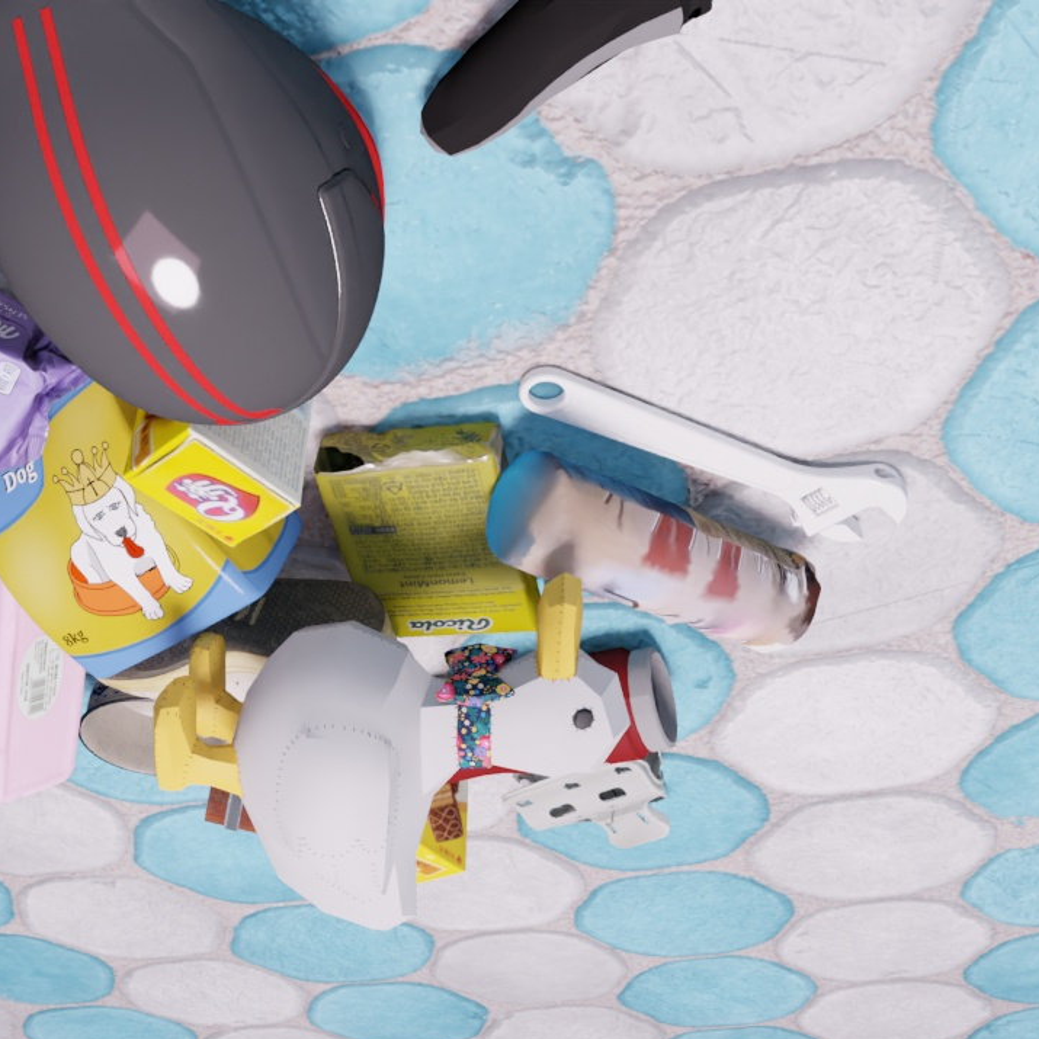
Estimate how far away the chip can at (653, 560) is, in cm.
83.9
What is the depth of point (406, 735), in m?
0.718
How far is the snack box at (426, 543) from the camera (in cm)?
87.9
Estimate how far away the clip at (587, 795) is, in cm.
113.4
